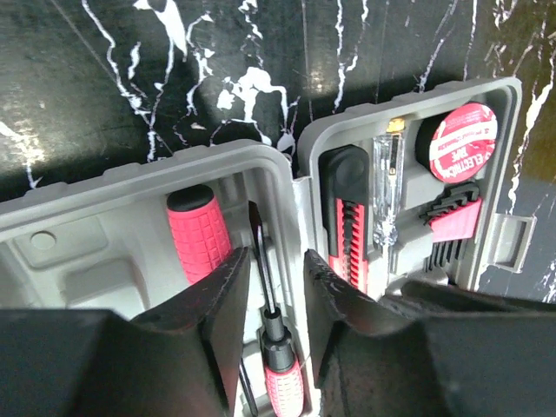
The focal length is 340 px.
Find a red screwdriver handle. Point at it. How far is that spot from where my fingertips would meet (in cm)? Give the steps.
Where the fingertips would meet: pixel (274, 255), depth ~ 14.9 cm
Red screwdriver handle: pixel (197, 226), depth ~ 13.1 cm
Forward = object depth - fingertip depth = 13.1 - 14.9 = -1.8 cm
Right of the fingertips ~ -3.0 cm
Down from the fingertips ~ -1.4 cm
Total distance = sqrt(forward**2 + right**2 + down**2) = sqrt((-1.8)**2 + (-3.0)**2 + (-1.4)**2) = 3.8 cm
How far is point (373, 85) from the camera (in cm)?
16.1
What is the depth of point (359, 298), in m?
0.09
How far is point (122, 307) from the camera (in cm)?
13.7
